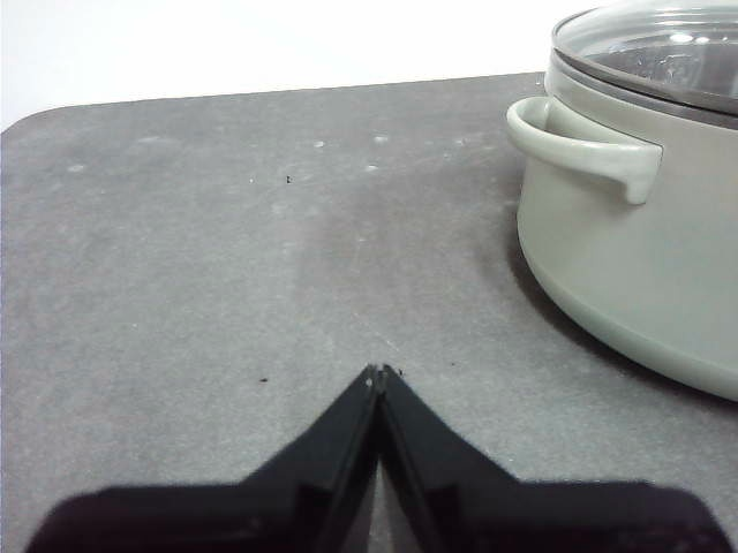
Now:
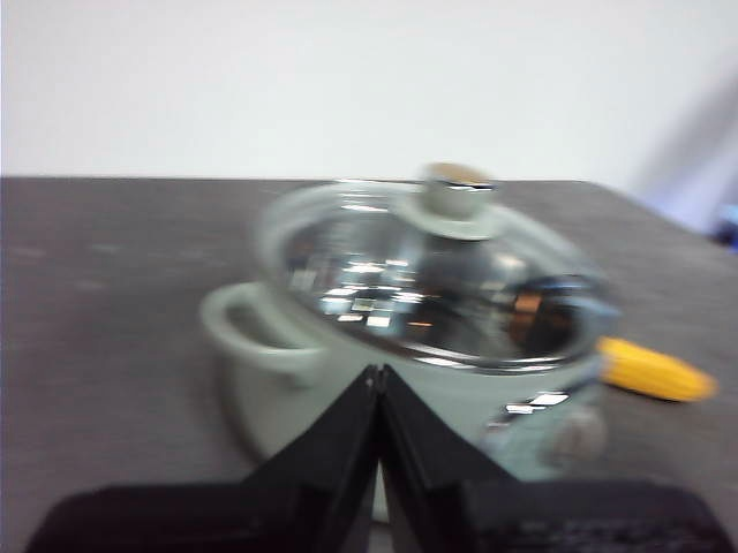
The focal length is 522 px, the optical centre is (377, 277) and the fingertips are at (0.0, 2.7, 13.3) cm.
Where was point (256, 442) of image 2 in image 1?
[558, 294]
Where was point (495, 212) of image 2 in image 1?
out of view
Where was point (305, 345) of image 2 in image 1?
[628, 142]
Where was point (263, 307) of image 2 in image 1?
[563, 116]
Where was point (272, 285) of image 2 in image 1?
[577, 81]
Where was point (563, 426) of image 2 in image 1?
out of view
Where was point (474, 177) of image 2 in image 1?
out of view
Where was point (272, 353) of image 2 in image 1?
[587, 146]
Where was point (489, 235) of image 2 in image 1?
out of view
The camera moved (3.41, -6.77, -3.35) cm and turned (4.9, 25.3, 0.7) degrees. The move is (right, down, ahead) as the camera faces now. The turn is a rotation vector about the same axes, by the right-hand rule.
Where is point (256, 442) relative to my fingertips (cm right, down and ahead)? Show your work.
In image 1: (558, 294)
Lens distortion: small
Corrected for the turn = (558, 294) rotated by (-4.9, -25.3, -0.7) degrees = (321, 337)
Shift in y = 337 - 442 = -105 px
Pixels from centre = 337 - 277 = 60 px
Depth = (focal length × move down - pixels from centre × move ahead) / shift = (522 × (-6.77) - 60 × (-3.35)) / (-105) = (-3533.94 - (-201)) / (-105) = -3332.94 / (-105) = 31.7 cm
Right of the camera = (x - centre x) × depth / focal length = (256 - 377) × 31.7 / 522 = -7.3 cm
Down from the camera = (y - centre y) × depth / focal length = (442 - 277) × 31.7 / 522 = 10.0 cm
From the fingertips = (right, down, depth) - fingertips = (-7.3, 10.0, 31.7) - (0.0, 2.7, 13.3) = (-7.3, 7.3, 18.4) cm
Between the fingers? no
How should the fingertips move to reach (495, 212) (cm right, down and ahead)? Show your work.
In image 1: out of view, so can't triangulate
Estimated depth ≈ 31.6 cm
Right of the camera = (x - centre x) × depth / focal length = (495 - 377) × 31.6 / 522 = 7.1 cm
Down from the camera = (y - centre y) × depth / focal length = (212 - 277) × 31.6 / 522 = -3.9 cm
From the fingertips = (right, down, depth) - fingertips = (7.1, -3.9, 31.6) - (0.0, 2.7, 13.3) = (7.1, -6.6, 18.3) cm
Between the fingers? no
